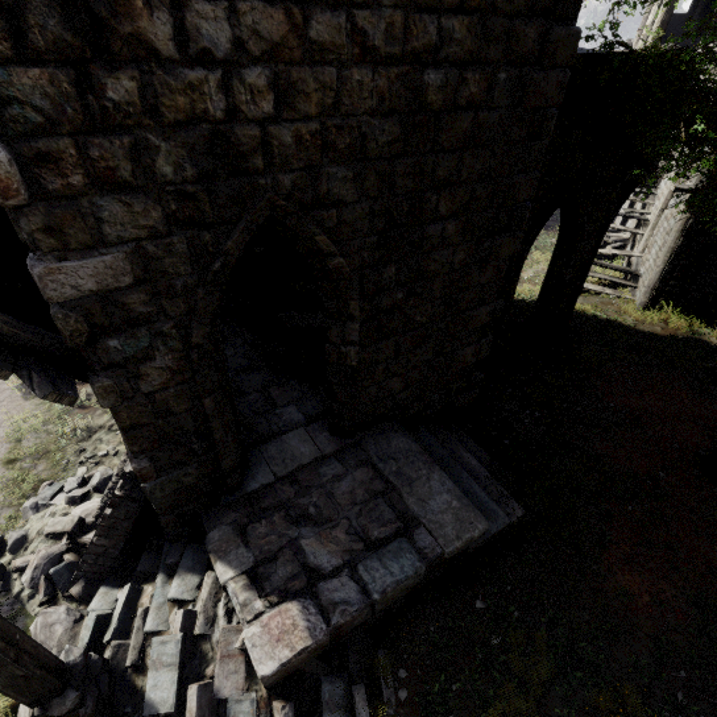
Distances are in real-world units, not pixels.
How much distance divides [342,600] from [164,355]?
11.8 feet

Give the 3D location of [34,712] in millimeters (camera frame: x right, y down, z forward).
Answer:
(-3131, 3438, 4157)

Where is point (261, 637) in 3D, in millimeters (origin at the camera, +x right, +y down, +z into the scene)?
(-1094, 3182, 4824)

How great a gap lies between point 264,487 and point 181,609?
179 centimetres

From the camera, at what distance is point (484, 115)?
4.90 meters

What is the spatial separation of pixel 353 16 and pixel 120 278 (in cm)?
302

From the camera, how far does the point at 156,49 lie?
3.05 m

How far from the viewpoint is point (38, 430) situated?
886 cm

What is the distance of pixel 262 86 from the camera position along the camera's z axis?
3.53 metres

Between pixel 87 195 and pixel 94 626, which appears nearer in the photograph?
pixel 87 195

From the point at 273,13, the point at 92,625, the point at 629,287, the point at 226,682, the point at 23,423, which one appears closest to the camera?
the point at 273,13

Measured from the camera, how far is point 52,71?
284cm

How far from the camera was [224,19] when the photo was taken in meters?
3.16

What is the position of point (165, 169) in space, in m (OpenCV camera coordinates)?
(-1.57, -1.54, 3.49)

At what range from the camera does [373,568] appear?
5.40 metres

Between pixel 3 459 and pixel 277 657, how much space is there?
6.87m

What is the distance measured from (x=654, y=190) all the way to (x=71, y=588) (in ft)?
66.1

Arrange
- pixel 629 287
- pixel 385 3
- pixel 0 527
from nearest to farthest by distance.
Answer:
1. pixel 385 3
2. pixel 0 527
3. pixel 629 287

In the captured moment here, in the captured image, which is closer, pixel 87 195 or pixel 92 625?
pixel 87 195

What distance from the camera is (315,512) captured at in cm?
609

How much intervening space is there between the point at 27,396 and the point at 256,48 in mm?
9840

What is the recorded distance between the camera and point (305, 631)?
4.88 m

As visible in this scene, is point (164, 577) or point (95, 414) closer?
point (164, 577)
